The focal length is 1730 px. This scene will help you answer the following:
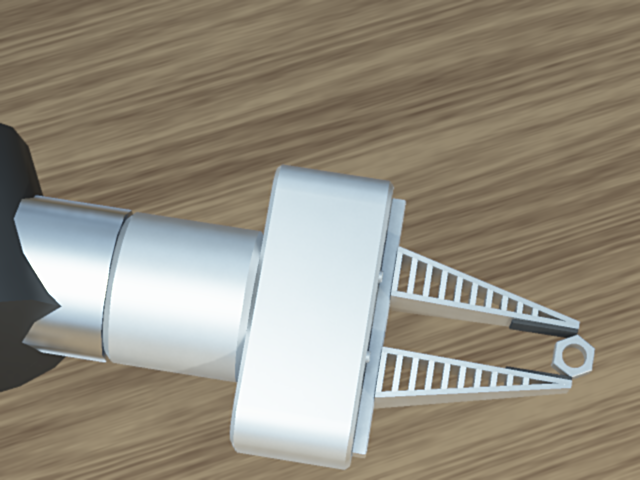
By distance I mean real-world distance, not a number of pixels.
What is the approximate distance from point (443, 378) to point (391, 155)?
444mm

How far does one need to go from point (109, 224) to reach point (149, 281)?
0.032 metres

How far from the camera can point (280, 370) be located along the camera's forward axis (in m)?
0.696

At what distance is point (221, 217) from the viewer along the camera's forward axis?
1116 mm

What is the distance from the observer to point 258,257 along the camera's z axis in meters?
0.708

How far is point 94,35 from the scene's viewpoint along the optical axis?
1183 mm

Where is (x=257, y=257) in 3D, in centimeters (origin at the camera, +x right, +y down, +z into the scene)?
(-2.6, 0.7, 70.8)

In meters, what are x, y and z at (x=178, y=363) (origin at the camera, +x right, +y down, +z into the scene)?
(-0.058, 0.051, 0.713)

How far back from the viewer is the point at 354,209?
2.337ft

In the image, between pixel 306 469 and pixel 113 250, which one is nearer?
pixel 113 250

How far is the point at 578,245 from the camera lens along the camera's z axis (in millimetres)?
1106

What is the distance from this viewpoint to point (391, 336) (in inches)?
42.34

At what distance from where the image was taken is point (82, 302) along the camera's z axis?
2.300 ft

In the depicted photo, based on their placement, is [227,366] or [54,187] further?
[54,187]

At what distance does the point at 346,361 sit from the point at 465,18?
1.775 ft

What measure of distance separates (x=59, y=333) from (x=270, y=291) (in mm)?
89

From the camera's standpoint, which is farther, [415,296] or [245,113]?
[245,113]

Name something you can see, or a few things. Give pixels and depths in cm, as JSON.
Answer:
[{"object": "nut", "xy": [578, 344], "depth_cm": 71.9}]
